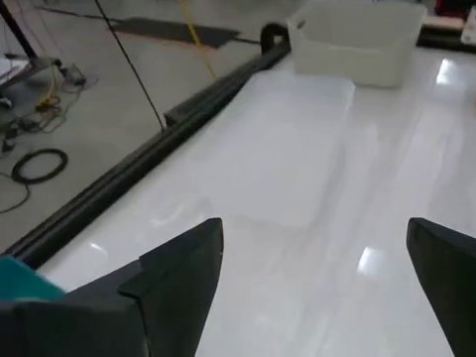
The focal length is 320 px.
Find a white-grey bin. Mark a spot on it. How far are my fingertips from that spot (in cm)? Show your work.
Where the fingertips would meet: at (316, 237), depth ≈ 11.0 cm
White-grey bin: at (353, 38), depth ≈ 57.4 cm
Ahead = object depth − fingertip depth = 57.4 − 11.0 = 46.4 cm
Right of the fingertips ≈ 11.1 cm
Down from the fingertips ≈ -27.6 cm
Straight-line distance = √(ahead² + right² + down²) = √(46.4² + 11.1² + (-27.6)²) = 55.1 cm
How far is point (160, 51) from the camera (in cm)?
284.1
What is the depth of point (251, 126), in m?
0.430
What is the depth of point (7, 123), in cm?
216.2
